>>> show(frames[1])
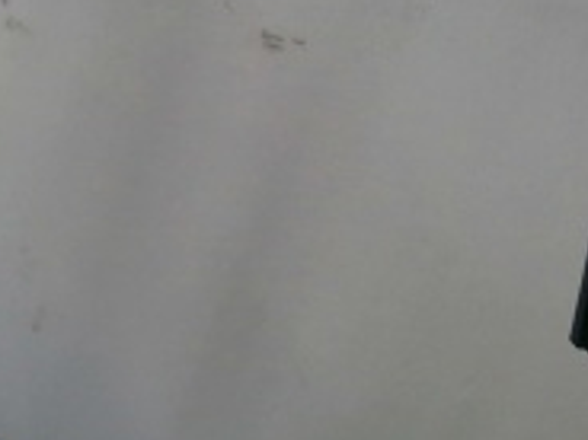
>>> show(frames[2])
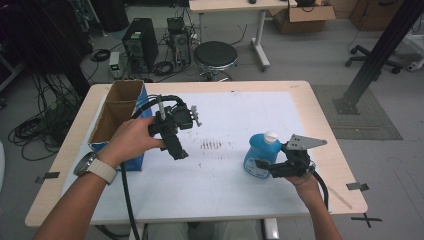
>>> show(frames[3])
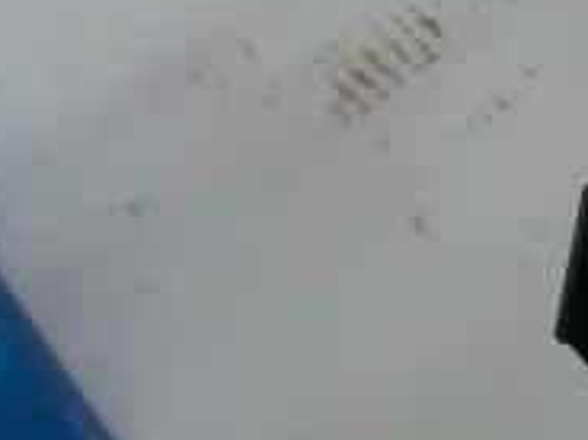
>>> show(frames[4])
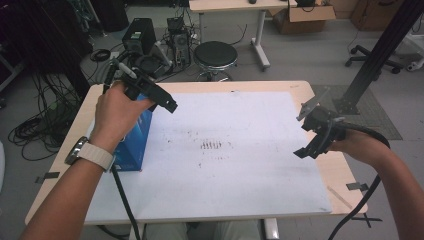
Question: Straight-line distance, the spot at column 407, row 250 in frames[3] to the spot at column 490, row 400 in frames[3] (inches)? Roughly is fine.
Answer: 3

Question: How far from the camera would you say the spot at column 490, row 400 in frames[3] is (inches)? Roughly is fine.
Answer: 14

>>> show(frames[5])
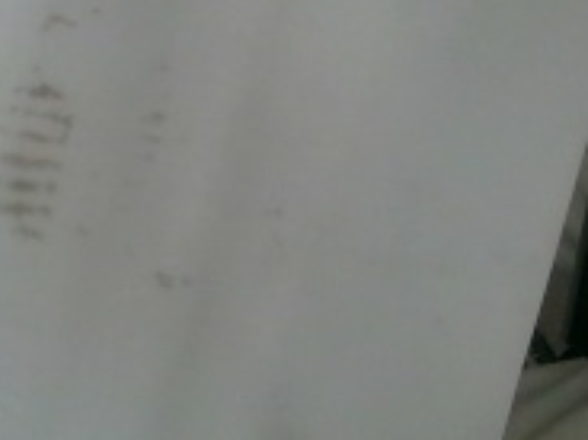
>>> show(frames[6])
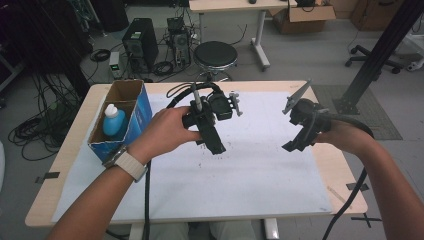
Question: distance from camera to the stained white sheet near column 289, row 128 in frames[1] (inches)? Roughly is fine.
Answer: 10

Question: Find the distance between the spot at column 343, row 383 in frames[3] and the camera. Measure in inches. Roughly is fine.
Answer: 14

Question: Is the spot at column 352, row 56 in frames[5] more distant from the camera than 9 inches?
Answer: Yes.

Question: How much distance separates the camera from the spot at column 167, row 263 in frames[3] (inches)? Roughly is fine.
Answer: 14

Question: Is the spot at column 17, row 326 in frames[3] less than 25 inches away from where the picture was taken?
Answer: Yes.

